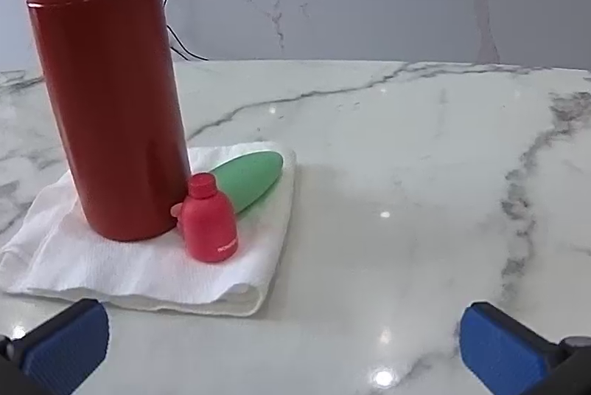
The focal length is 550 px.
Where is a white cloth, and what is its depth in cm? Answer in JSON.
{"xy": [56, 256], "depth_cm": 27.6}
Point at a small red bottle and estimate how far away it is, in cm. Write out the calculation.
Position in the image: (207, 223)
Endpoints: (190, 177), (221, 260)
Size in the image = √((221 − 190)² + (260 − 177)²) = 89 px
Physical size ≈ 4.3 cm
Distance from the camera = focal length × physical size ÷ size in the image = 550 × 4.3 ÷ 89 = 26.6 cm
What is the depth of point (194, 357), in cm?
22.9
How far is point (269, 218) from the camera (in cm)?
29.3
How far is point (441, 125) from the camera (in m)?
0.383
